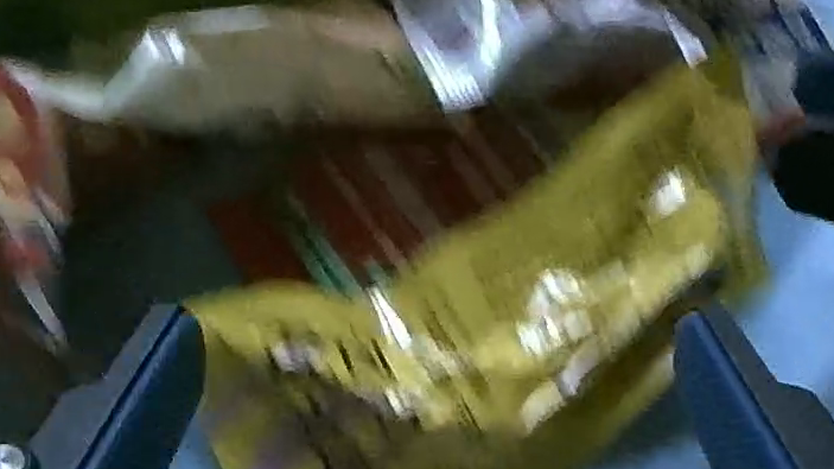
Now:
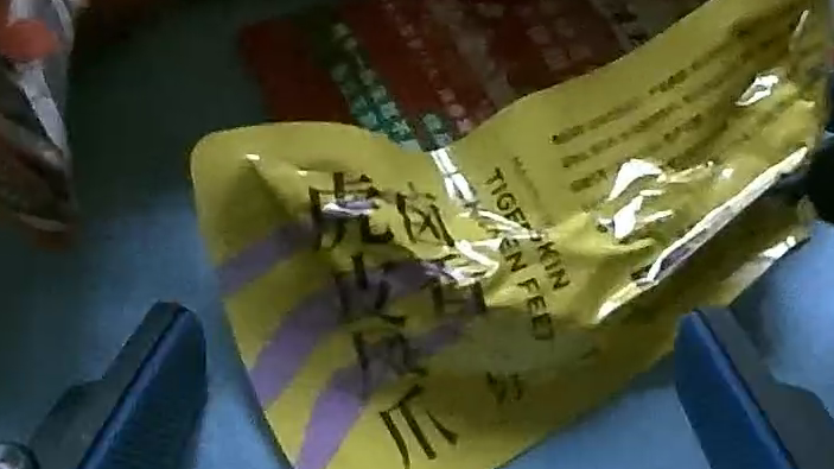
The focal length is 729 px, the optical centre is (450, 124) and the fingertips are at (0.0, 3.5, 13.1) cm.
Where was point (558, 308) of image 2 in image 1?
[488, 422]
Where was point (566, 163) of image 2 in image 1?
[486, 286]
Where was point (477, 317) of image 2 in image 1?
[417, 437]
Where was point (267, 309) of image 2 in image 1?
[245, 444]
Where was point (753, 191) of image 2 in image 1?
[662, 290]
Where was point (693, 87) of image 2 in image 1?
[595, 199]
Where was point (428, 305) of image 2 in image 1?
[375, 429]
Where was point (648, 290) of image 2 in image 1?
[570, 397]
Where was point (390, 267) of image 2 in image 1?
[338, 402]
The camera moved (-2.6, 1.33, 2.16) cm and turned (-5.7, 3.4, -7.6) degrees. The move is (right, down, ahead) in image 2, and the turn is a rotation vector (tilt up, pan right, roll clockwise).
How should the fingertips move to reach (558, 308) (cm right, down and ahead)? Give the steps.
In image 1: (488, 422)
Lens distortion: significant, but it mostly cancels in the depth
With the camera's turn undone = (488, 422) rotated by (5.7, -3.4, 7.6) degrees = (411, 340)
Parallax in x = 411 - 558 = -147 px
Pixels from centre = 411 - 450 = -39 px
Depth = (focal length * move right - pixels from centre * move ahead) / parallax = (729 * (-2.6) - (-39) * 2.16) / (-147) = (-1895.4 - (-84.24)) / (-147) = -1811.16 / (-147) = 12.3 cm
Right of the camera = (x - centre x) * depth / focal length = (558 - 450) * 12.3 / 729 = 1.8 cm
Down from the camera = (y - centre y) * depth / focal length = (308 - 124) * 12.3 / 729 = 3.1 cm
Offset = (right, down, depth) - fingertips = (1.8, 3.1, 12.3) - (0.0, 3.5, 13.1) = (1.8, -0.4, -0.8) cm
Between the fingers? yes
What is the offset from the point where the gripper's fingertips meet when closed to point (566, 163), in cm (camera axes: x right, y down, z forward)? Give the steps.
In image 1: (486, 286)
Lens distortion: small
With the camera's turn undone = (486, 286) rotated by (5.7, -3.4, 7.6) degrees = (426, 212)
Parallax in x = 426 - 566 = -140 px
Pixels from centre = 426 - 450 = -24 px
Depth = (focal length * move right - pixels from centre * move ahead) / parallax = (729 * (-2.6) - (-24) * 2.16) / (-140) = (-1895.4 - (-51.84)) / (-140) = -1843.56 / (-140) = 13.2 cm
Right of the camera = (x - centre x) * depth / focal length = (566 - 450) * 13.2 / 729 = 2.1 cm
Down from the camera = (y - centre y) * depth / focal length = (163 - 124) * 13.2 / 729 = 0.7 cm
Offset = (right, down, depth) - fingertips = (2.1, 0.7, 13.2) - (0.0, 3.5, 13.1) = (2.1, -2.8, 0.1) cm
Between the fingers? no
